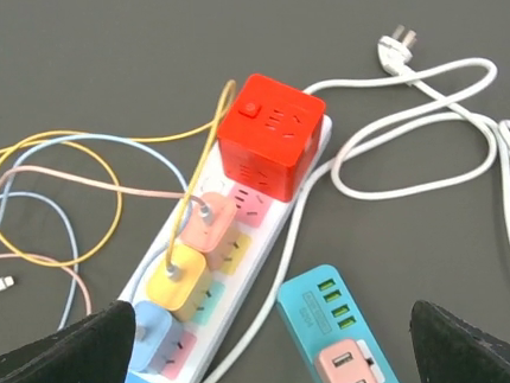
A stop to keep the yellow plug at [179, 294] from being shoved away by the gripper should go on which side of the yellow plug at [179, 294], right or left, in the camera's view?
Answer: Left
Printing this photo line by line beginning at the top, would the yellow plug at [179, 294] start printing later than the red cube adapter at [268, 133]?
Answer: Yes
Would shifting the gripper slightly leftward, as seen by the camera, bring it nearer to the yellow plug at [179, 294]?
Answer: Yes
